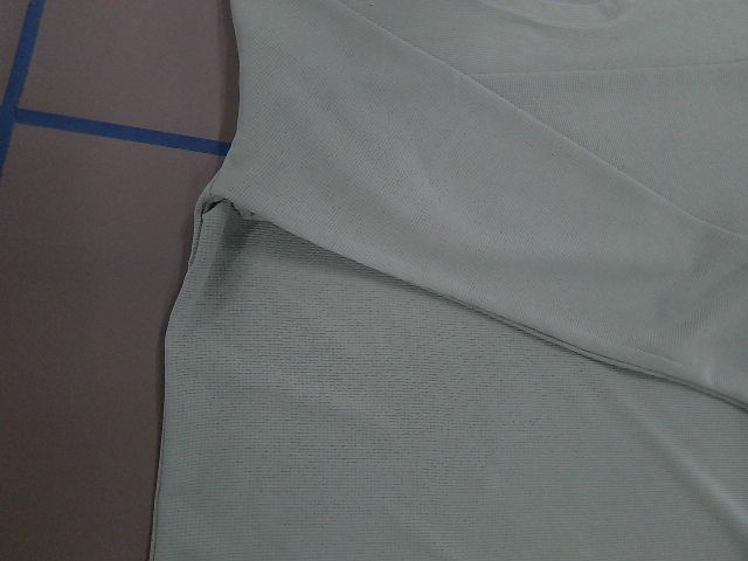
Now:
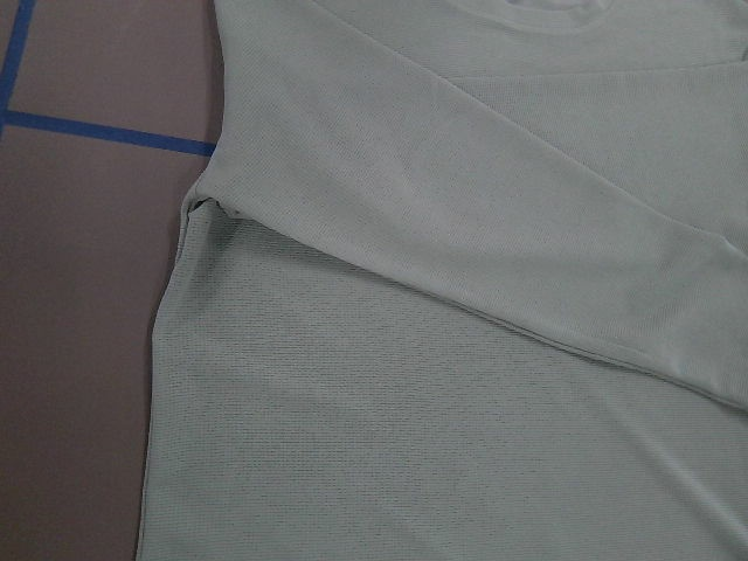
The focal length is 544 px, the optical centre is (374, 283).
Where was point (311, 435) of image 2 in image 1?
[327, 445]
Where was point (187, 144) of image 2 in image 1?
[201, 143]
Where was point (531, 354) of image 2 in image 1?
[556, 362]
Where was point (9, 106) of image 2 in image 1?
[19, 104]
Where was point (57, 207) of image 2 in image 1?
[68, 208]
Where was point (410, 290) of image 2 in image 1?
[431, 295]
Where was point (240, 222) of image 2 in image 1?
[255, 224]
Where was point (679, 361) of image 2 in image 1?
[711, 370]
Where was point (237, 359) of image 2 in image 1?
[252, 365]
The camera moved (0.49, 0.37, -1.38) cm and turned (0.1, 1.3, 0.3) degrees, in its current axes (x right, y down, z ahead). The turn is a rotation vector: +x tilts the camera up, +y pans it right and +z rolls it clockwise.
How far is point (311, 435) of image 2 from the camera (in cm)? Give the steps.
In image 1: (327, 445)
Lens distortion: small
Corrected for the turn = (327, 445) rotated by (-0.1, -1.3, -0.3) degrees = (315, 447)
Disparity in y = 447 - 435 = 12 px
Pixels from centre = 447 - 283 = 164 px
Depth = (focal length * move down - pixels from centre * move ahead) / disparity = (544 * 0.37 - 164 * (-1.38)) / 12 = (201.28 - (-226.32)) / 12 = 427.6 / 12 = 35.6 cm
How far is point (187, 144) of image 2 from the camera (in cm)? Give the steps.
In image 1: (201, 143)
Lens distortion: small
Corrected for the turn = (201, 143) rotated by (-0.1, -1.3, -0.3) degrees = (187, 144)
Disparity in x = 187 - 187 = 0 px, too small to triangulate
Depth: about 37.7 cm
